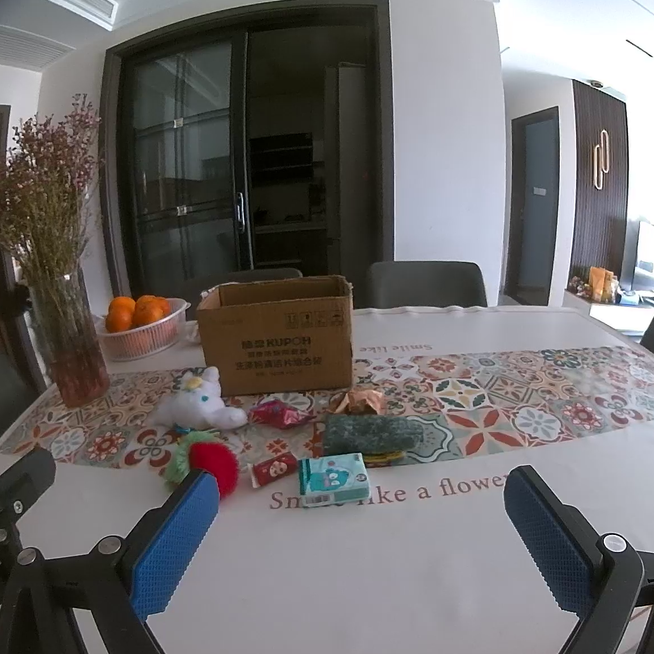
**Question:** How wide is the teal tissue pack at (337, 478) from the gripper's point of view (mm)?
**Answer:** 71

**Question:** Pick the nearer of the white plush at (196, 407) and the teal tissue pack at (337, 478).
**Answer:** teal tissue pack

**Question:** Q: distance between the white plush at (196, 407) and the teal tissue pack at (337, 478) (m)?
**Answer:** 0.222

